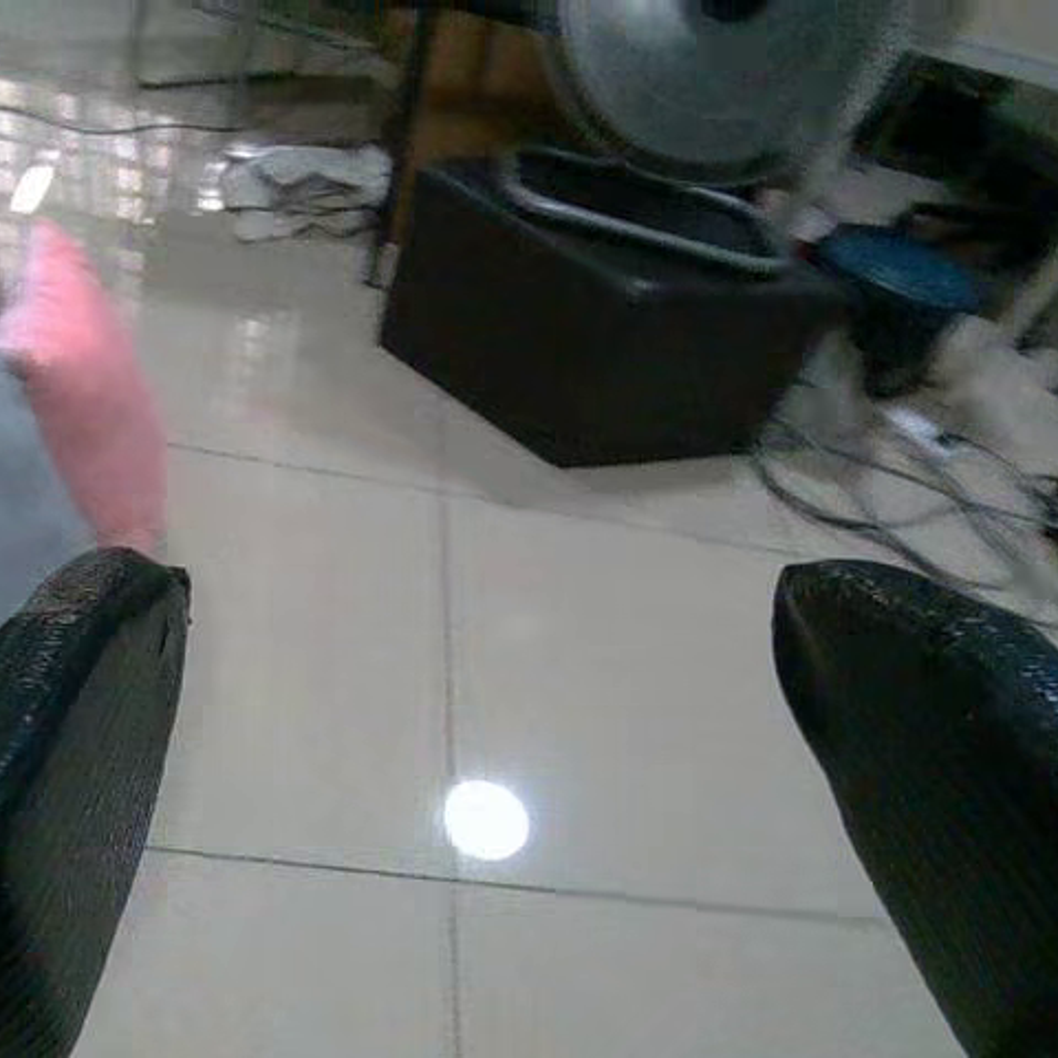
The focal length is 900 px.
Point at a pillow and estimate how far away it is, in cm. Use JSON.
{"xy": [65, 340], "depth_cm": 76.6}
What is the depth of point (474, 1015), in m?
0.798
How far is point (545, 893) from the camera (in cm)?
88.9
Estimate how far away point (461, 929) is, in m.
0.846
